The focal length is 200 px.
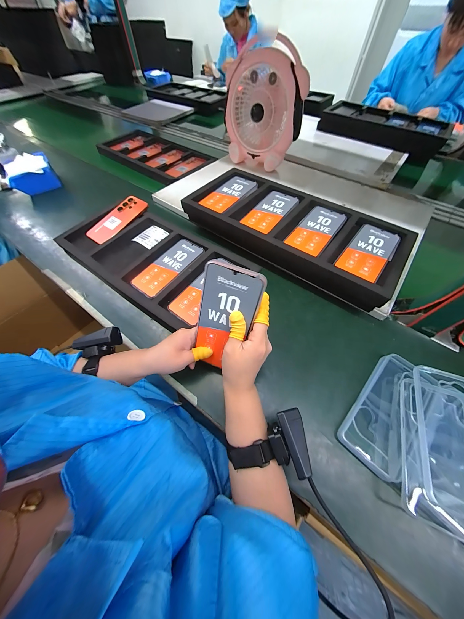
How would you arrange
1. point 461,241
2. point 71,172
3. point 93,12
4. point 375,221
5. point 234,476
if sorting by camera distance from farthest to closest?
point 93,12
point 71,172
point 461,241
point 375,221
point 234,476

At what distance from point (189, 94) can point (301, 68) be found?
0.968m

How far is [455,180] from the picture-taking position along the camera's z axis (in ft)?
2.752

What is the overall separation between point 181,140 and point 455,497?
1.322 meters

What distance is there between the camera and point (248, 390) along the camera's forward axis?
0.867 ft

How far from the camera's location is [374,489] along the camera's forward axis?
27.1 centimetres

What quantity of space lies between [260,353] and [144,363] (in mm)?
174

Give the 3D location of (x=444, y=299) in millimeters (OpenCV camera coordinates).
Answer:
(341, -17, 320)

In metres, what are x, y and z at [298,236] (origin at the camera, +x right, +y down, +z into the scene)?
(0.142, -0.155, 0.427)

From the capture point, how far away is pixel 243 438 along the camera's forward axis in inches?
9.83

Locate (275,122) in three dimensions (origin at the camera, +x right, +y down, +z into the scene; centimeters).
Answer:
(13.9, -60.2, 64.5)

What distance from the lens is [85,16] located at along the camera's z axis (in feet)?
4.862

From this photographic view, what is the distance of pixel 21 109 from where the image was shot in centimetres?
123.4

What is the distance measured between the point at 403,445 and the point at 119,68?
102.12 inches

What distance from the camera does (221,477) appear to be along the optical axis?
14.48 inches

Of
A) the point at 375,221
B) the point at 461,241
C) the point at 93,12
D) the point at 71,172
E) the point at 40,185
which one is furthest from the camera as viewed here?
the point at 93,12

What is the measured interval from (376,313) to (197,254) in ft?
1.327

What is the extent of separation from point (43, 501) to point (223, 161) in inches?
37.07

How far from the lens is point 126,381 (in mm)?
316

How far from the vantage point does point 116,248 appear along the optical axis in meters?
0.508

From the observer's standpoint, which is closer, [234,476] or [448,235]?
[234,476]

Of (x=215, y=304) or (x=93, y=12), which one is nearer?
(x=215, y=304)

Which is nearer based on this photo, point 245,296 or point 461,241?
point 245,296
